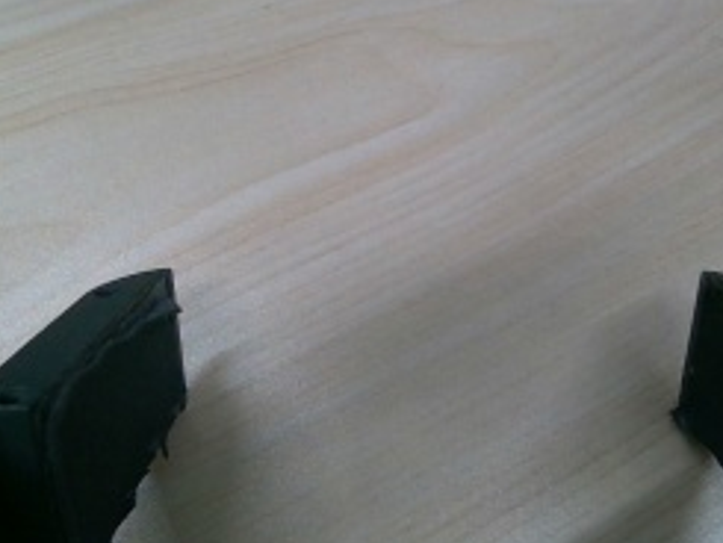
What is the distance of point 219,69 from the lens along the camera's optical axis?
0.466 feet

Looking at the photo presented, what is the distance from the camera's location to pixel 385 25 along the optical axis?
0.486ft

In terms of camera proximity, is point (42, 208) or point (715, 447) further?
point (42, 208)

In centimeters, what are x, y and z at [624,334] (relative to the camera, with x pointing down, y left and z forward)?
(1.2, -4.8, 11.5)

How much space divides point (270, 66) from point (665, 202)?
0.292 ft

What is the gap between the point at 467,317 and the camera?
0.382ft

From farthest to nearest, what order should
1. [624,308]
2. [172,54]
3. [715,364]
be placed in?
1. [172,54]
2. [624,308]
3. [715,364]

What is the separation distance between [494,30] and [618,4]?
0.106 feet

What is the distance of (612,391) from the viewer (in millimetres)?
111

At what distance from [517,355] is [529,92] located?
0.06 m

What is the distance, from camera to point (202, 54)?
0.14 metres

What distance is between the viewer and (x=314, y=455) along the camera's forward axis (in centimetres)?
10.6

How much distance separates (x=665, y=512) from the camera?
0.10 m

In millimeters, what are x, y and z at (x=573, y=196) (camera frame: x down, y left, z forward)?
(-15, -43, 128)

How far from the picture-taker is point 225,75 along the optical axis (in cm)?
14.1

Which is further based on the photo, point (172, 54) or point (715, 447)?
point (172, 54)

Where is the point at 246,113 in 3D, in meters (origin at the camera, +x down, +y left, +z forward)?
(-0.034, 0.024, 0.137)

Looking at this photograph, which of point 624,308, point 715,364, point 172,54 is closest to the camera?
point 715,364

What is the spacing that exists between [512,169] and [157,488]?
0.09m

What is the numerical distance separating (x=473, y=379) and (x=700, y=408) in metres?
0.04

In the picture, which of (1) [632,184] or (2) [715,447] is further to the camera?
(1) [632,184]

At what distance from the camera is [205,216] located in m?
0.13

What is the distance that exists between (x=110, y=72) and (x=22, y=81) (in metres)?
0.02
